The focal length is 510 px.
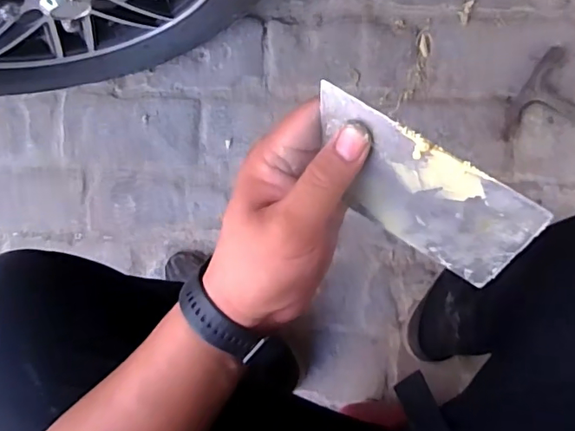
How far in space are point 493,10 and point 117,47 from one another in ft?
1.83

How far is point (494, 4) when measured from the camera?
2.484 ft

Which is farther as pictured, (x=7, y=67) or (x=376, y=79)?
(x=376, y=79)

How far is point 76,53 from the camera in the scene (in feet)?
2.42

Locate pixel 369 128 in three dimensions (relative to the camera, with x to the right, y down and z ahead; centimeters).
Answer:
(4.3, -4.5, 26.5)

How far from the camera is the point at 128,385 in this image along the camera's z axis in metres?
0.32

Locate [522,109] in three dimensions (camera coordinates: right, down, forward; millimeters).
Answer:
(357, -161, 754)

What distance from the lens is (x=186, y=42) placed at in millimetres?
783

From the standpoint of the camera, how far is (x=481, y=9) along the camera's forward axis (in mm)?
758

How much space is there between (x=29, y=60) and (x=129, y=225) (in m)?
0.29

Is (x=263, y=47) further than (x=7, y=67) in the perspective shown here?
Yes

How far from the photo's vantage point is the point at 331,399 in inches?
32.89

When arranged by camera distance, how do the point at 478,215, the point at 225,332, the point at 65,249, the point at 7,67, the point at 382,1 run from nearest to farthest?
the point at 478,215 → the point at 225,332 → the point at 7,67 → the point at 382,1 → the point at 65,249

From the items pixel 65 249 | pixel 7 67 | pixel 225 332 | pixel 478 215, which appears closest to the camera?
pixel 478 215

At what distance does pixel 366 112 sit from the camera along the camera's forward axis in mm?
260

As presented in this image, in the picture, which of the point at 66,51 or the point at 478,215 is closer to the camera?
the point at 478,215

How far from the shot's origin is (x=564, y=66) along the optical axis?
0.75 m

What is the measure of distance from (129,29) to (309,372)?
586 millimetres

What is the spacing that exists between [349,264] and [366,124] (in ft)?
1.90

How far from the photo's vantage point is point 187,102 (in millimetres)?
846

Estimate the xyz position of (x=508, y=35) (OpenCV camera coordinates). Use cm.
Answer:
(34.0, -27.8, 76.5)

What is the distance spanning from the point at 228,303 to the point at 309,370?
57.9 centimetres

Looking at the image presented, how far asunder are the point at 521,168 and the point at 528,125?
0.220ft
